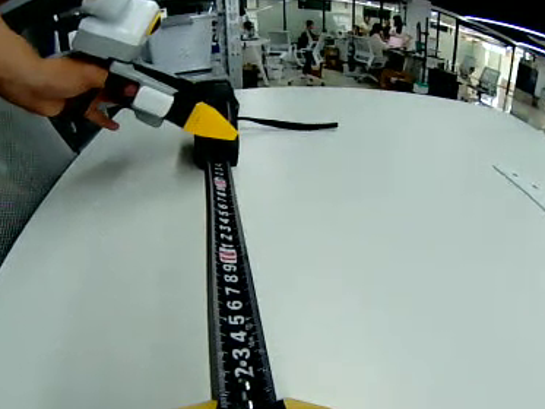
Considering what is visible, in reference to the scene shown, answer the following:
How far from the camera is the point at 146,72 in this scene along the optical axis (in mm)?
289

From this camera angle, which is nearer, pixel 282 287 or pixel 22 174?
pixel 282 287

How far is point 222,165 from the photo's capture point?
30.1 centimetres

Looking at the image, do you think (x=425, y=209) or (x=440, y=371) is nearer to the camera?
(x=440, y=371)

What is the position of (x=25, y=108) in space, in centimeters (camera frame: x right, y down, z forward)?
(-24.0, -10.9, 22.6)

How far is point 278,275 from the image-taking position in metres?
0.184

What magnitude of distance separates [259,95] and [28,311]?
557mm

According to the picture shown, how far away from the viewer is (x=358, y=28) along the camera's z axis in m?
5.191

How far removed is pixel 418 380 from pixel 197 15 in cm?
133.3

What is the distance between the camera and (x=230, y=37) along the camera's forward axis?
99.0 centimetres

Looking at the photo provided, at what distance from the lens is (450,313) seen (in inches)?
6.14

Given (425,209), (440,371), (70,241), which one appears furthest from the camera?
(425,209)

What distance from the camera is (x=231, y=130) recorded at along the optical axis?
27.3cm

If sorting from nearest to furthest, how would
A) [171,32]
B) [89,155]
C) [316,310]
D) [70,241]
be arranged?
[316,310], [70,241], [89,155], [171,32]

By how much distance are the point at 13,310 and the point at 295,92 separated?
61.5 cm

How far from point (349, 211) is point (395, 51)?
513.9 centimetres

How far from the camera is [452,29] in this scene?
4.577 m

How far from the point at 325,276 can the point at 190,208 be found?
0.127m

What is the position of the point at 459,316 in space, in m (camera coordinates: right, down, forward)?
(0.115, 0.062, 0.154)

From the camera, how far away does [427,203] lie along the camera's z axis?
10.19 inches

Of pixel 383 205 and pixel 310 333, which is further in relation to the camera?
pixel 383 205

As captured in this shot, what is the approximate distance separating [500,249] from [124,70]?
355 millimetres

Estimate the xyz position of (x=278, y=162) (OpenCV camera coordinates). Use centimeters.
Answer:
(0.6, -4.4, 32.2)
